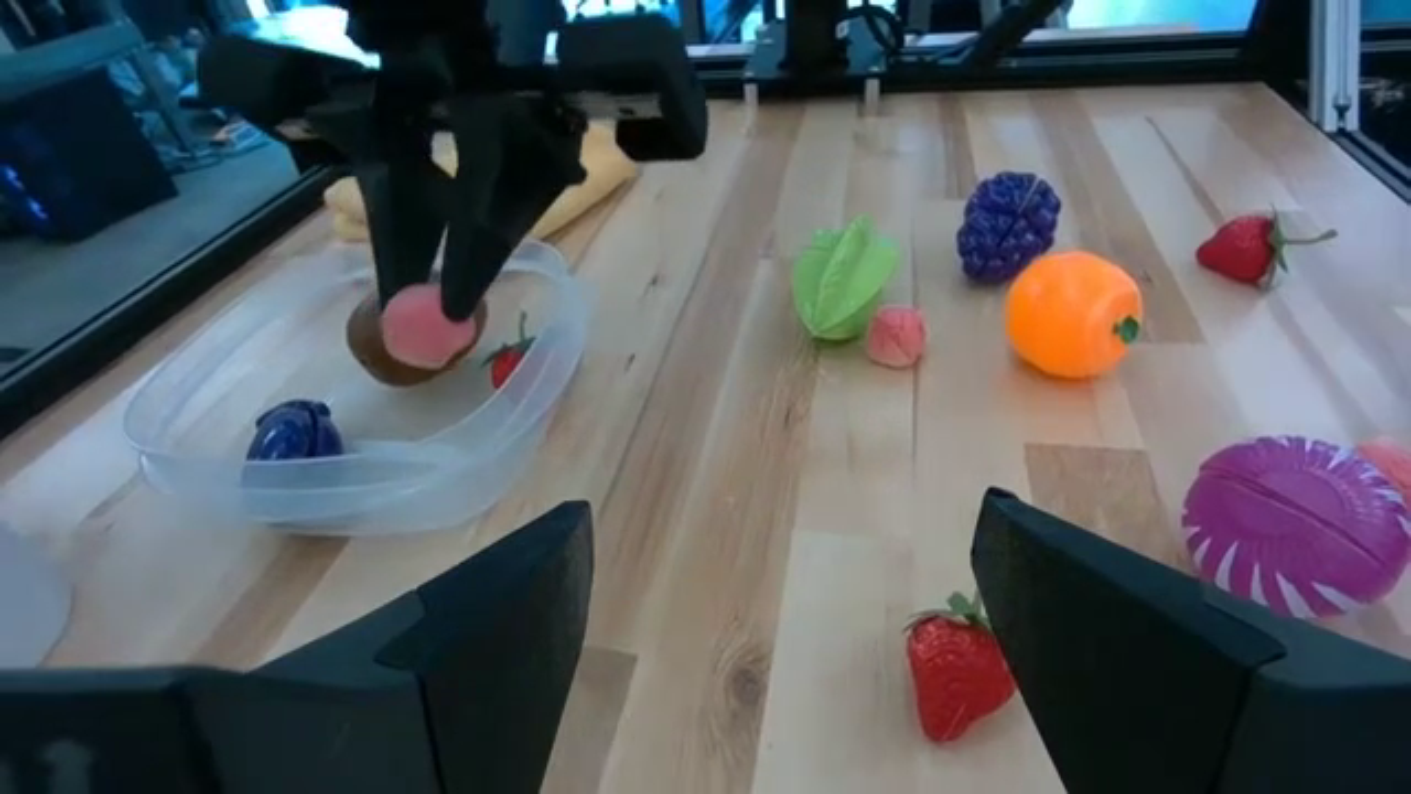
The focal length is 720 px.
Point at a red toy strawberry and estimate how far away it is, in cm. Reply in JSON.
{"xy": [962, 680], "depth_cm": 19.6}
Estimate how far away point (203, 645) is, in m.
0.252
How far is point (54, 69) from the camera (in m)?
2.635
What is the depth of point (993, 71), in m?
0.605
